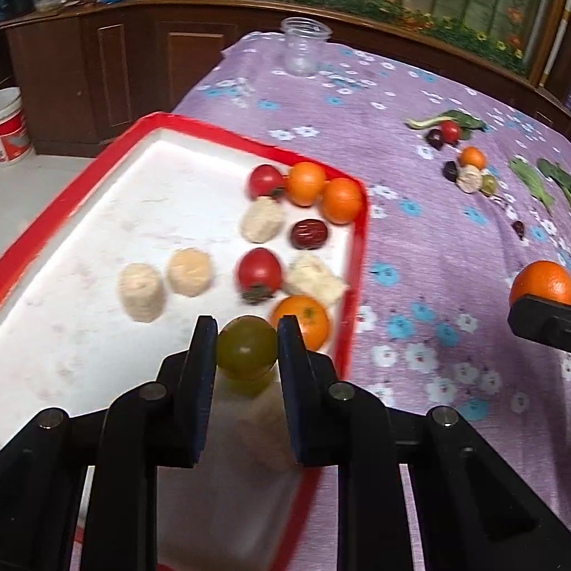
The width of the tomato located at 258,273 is 2.8 cm.
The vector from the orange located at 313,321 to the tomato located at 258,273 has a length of 4.3 cm.
